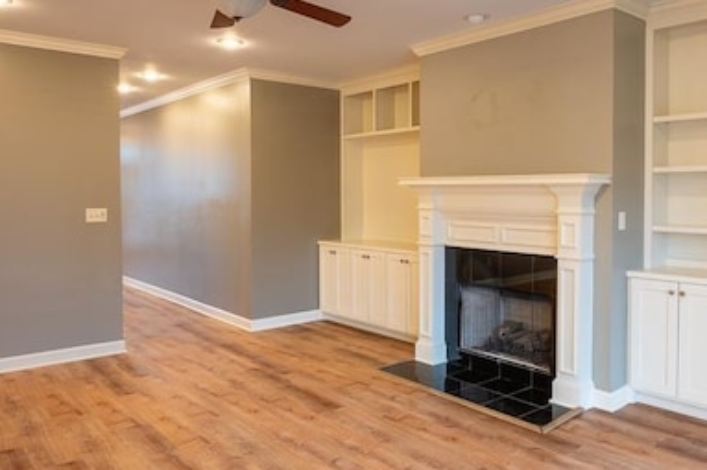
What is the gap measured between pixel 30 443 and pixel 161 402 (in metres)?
0.79

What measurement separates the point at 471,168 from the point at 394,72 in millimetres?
1786

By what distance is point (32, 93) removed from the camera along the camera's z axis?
16.2 ft

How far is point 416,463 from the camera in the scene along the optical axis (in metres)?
3.07

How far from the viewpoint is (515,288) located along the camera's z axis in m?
4.27

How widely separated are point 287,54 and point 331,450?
3.39 meters

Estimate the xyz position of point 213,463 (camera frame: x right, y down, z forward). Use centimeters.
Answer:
(-71, 119, 319)

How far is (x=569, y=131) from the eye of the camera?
3.77 metres

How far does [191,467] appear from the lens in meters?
3.16

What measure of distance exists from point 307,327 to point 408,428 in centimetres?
281

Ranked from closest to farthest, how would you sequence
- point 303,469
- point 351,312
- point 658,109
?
point 303,469, point 658,109, point 351,312

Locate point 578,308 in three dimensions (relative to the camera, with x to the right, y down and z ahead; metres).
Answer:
(1.46, 0.47, 3.68)

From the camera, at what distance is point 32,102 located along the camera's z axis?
4.96 m

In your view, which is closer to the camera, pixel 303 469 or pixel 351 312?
pixel 303 469

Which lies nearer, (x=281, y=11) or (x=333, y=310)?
(x=281, y=11)

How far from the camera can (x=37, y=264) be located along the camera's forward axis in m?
5.05

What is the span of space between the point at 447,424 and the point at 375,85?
3696mm

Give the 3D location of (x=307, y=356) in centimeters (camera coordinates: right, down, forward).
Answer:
(-37, 104, 515)

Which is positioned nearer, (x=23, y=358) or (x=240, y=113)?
(x=23, y=358)

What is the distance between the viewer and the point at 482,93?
4327 mm

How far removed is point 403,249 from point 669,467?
9.91 ft

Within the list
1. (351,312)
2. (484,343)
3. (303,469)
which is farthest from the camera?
(351,312)

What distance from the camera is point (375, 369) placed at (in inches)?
185
